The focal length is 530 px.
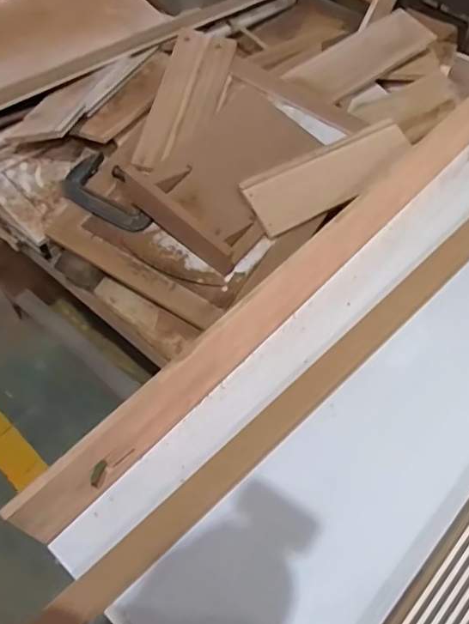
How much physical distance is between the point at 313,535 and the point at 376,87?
95.6 cm

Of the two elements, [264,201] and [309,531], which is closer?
[309,531]

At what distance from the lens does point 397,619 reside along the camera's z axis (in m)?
0.634

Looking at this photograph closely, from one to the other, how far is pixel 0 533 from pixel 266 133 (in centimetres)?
145.5

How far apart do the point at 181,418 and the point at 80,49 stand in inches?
41.64

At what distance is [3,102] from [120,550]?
3.119ft

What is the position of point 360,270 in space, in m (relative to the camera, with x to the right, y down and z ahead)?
(0.228, -0.072, 0.969)

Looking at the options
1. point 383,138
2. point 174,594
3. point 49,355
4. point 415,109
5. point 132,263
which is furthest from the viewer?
point 49,355

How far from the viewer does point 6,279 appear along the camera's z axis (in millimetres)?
1954

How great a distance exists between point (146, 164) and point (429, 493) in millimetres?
746

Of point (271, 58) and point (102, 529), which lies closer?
point (102, 529)

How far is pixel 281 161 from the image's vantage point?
1.053m

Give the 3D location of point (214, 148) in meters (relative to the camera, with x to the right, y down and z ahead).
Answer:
(-0.038, -0.309, 1.045)

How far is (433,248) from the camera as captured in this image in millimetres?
987

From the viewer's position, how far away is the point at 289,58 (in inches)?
48.96

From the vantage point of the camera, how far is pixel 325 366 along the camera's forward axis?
0.836 m

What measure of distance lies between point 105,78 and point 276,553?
1.012 metres

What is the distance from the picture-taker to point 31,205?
1.038 m

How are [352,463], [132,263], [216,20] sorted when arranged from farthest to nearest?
[216,20]
[132,263]
[352,463]

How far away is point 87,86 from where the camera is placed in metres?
1.179

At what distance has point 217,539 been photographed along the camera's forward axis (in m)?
0.715

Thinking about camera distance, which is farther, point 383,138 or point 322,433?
point 383,138

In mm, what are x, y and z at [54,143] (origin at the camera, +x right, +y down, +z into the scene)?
(-365, -338, 1122)
